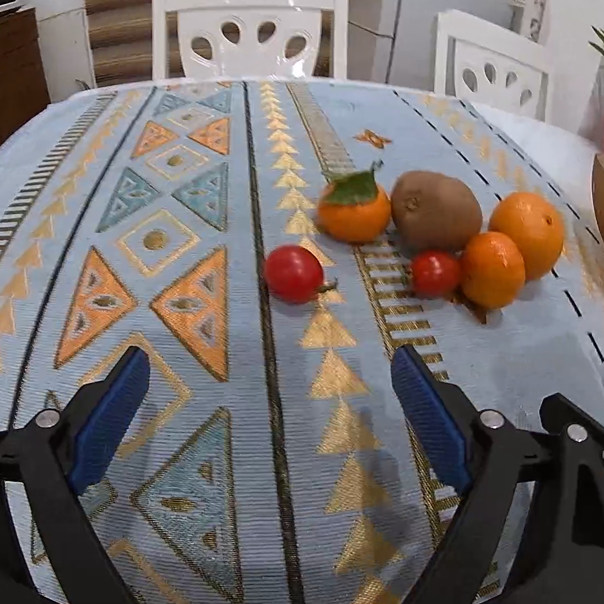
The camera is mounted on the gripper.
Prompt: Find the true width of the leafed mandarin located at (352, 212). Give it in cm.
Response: It's about 4.7 centimeters across.

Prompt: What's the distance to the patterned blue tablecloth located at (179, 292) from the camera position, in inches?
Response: Its depth is about 7.2 inches.

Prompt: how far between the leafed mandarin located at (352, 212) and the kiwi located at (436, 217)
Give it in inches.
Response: About 1.9 inches, straight-line.

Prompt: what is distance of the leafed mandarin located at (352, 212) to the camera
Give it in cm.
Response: Estimated at 19.2 centimeters.

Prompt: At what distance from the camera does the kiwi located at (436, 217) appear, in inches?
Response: Somewhere near 6.8 inches.

